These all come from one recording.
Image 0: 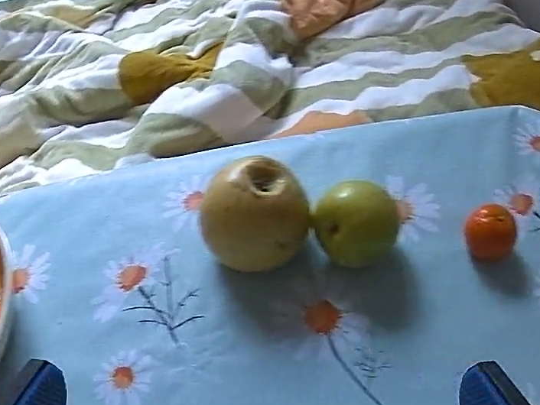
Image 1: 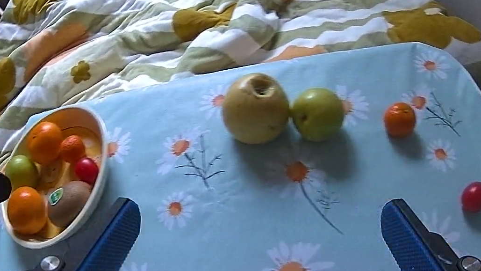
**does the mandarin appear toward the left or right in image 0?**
right

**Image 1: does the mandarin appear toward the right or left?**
right

